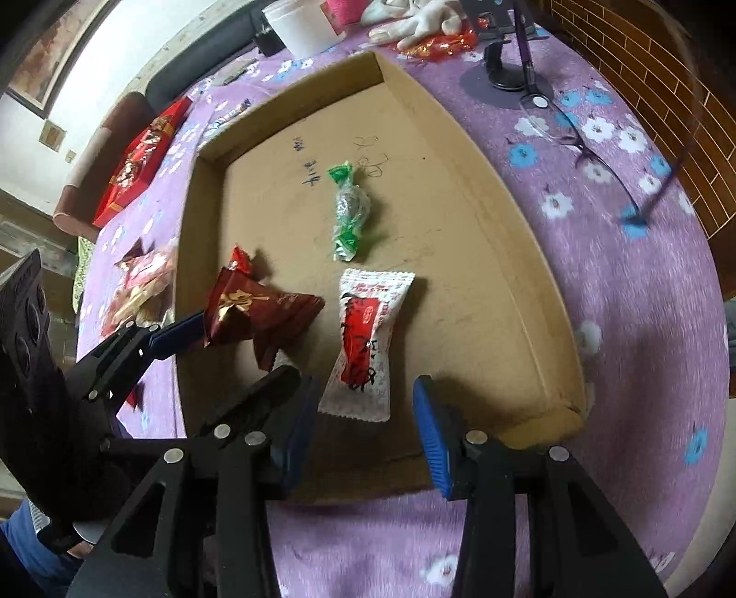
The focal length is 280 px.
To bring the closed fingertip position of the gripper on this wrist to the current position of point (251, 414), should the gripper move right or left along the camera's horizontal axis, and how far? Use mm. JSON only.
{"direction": "left", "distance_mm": 50}

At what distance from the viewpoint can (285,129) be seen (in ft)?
0.749

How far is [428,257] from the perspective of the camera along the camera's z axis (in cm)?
14.9

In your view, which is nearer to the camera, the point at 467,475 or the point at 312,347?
the point at 467,475

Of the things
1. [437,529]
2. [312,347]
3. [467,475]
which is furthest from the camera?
[312,347]

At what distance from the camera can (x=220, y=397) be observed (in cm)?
17.3

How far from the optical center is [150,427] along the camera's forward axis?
20.8 centimetres

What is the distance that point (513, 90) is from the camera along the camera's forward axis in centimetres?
15.5

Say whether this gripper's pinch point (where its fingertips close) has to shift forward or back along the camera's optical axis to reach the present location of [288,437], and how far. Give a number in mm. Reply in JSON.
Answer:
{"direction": "back", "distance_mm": 53}

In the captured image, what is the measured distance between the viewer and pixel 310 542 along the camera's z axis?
12.8 centimetres

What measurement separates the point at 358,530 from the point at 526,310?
0.483 feet

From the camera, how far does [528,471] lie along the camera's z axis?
0.197ft

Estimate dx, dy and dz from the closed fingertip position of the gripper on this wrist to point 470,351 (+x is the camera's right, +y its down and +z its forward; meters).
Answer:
(0.050, -0.016, 0.000)

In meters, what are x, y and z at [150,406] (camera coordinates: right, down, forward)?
(-0.220, 0.099, 0.214)

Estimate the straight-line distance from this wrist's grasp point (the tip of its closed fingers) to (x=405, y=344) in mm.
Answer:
29

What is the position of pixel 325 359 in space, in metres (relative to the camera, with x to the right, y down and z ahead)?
(-0.022, 0.028, 0.155)

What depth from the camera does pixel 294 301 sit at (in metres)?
0.157

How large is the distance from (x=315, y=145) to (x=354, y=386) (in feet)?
0.627

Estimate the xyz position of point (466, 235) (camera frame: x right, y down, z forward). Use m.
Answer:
(0.055, -0.041, 0.145)

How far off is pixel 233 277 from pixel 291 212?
64 millimetres

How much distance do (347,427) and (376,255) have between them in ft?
0.316

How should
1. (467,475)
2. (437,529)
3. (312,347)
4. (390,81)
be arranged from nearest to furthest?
(467,475)
(437,529)
(312,347)
(390,81)

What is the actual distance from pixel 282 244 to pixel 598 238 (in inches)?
8.00

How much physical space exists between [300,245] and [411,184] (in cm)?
8.2

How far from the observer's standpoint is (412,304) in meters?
0.145

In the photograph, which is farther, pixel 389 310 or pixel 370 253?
pixel 370 253

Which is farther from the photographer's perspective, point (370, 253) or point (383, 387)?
point (370, 253)
